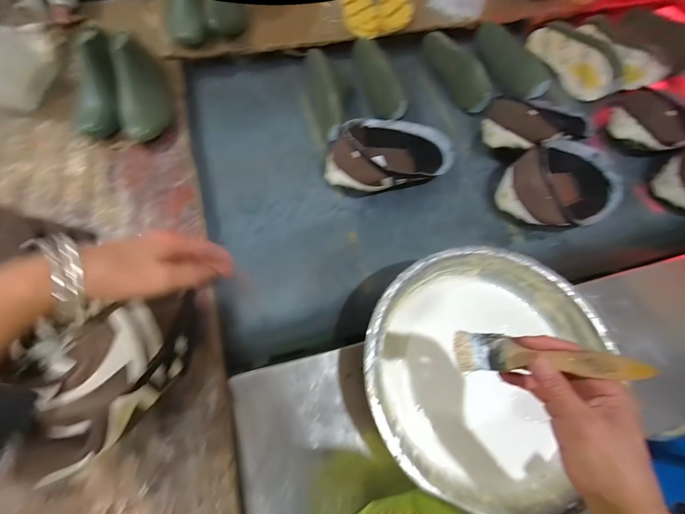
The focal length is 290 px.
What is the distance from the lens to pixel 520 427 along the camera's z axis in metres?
0.403

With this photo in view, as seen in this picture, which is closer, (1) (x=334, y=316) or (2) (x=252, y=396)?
(2) (x=252, y=396)

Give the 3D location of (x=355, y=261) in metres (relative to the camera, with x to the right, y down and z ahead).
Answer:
(0.025, 0.008, 0.542)

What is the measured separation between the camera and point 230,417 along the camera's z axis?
422 mm

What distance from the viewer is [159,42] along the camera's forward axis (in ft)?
2.253

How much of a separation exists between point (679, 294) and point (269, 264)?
104.8 centimetres

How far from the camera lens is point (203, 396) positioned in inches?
16.48

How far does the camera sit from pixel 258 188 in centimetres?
61.3

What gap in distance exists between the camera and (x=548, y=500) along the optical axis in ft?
1.079

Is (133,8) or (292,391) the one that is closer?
(292,391)

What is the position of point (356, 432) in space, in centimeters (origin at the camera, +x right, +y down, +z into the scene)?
(2.0, 25.3, 42.4)

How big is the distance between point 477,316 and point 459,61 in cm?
59.0

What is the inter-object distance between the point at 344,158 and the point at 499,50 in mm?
582

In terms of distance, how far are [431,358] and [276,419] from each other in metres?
0.244

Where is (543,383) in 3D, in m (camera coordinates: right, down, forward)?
(0.170, 0.107, 0.249)

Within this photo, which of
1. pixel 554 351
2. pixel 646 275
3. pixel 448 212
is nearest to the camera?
pixel 554 351

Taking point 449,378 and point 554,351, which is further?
point 449,378

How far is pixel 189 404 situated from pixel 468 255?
1.496ft

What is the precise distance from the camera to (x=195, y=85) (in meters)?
0.706

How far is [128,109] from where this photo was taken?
58.0 centimetres

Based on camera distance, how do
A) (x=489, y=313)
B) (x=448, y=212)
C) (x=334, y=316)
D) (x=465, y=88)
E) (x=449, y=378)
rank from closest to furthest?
(x=449, y=378) < (x=489, y=313) < (x=334, y=316) < (x=448, y=212) < (x=465, y=88)

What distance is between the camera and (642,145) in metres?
0.593

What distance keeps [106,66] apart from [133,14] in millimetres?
270
